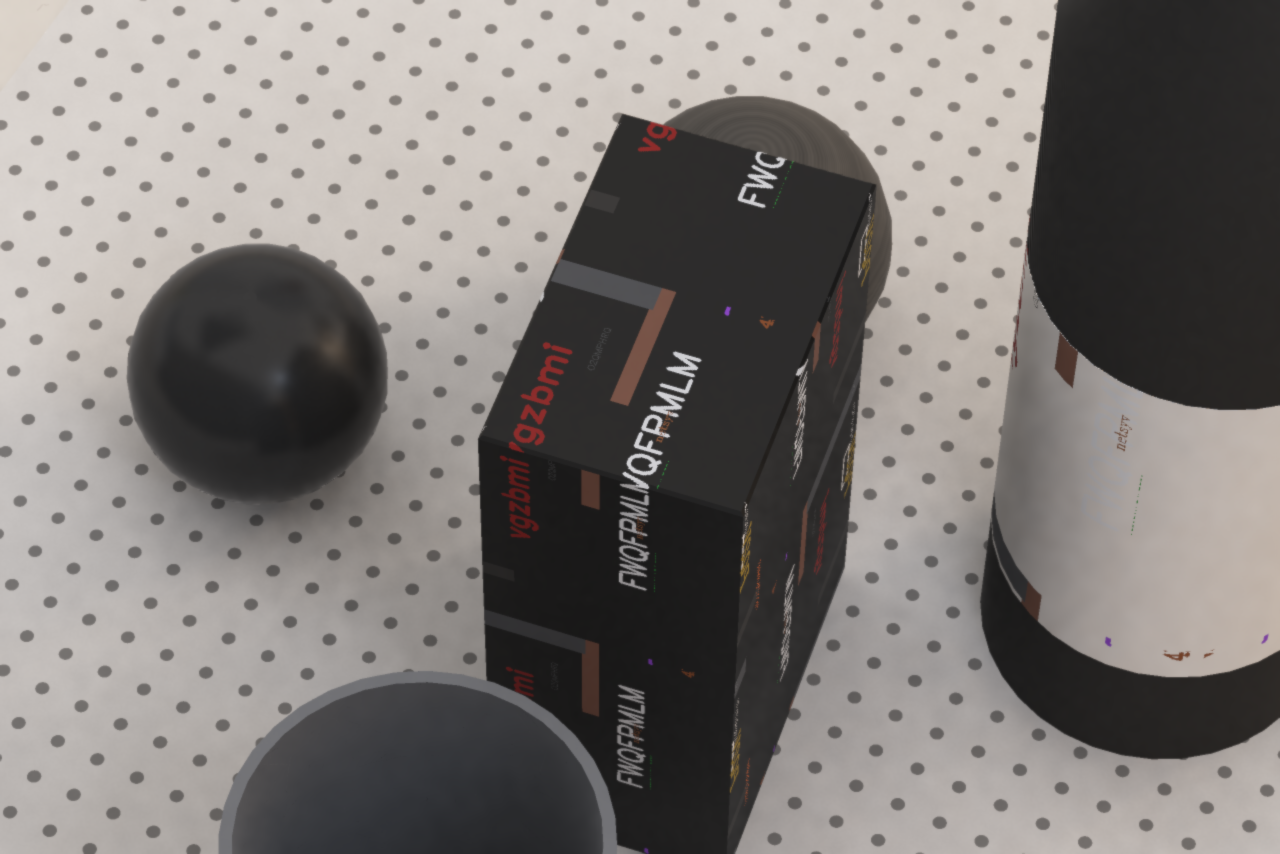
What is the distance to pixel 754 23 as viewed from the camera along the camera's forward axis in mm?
1305

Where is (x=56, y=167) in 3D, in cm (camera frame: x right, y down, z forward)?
(-15.9, -7.1, 127.5)

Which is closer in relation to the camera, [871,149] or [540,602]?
[540,602]

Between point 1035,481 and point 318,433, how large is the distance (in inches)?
7.32

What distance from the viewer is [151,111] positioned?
128.6cm

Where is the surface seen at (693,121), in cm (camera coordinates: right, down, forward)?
(1.4, -7.8, 119.9)

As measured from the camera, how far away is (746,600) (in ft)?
3.463

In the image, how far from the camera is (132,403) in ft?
3.891

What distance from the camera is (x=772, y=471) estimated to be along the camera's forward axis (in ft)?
3.408

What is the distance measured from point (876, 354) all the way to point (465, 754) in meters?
0.217

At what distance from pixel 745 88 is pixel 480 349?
0.374 ft

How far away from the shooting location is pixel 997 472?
1147mm

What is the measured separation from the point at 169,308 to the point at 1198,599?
0.269 m

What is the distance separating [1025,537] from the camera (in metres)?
1.130

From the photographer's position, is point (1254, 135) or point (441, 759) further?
point (441, 759)

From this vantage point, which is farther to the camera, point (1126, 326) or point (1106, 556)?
point (1106, 556)

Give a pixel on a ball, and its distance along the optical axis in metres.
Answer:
(257, 373), 1.163 metres

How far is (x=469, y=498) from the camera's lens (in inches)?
47.84
